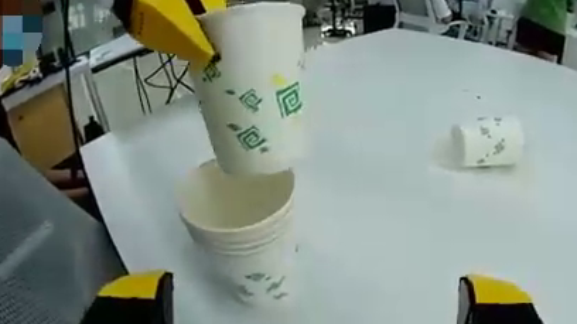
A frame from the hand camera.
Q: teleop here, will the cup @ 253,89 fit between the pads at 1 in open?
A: No
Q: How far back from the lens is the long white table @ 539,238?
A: The camera sees the long white table @ 539,238 at a depth of 8.7 in.
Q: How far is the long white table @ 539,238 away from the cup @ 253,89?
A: The Euclidean distance from the long white table @ 539,238 to the cup @ 253,89 measures 11.6 in.
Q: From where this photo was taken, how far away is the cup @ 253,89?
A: Along the camera's viewing axis, the cup @ 253,89 is 5.3 in out.
